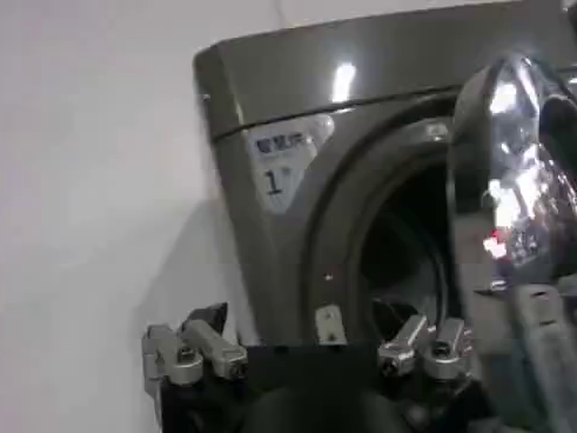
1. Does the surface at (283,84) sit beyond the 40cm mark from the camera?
yes
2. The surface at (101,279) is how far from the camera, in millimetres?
1168mm
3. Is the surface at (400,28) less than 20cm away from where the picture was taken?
no
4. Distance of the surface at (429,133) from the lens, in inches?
22.1in
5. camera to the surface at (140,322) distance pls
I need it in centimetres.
116.1cm
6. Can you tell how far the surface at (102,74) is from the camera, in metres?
1.260m
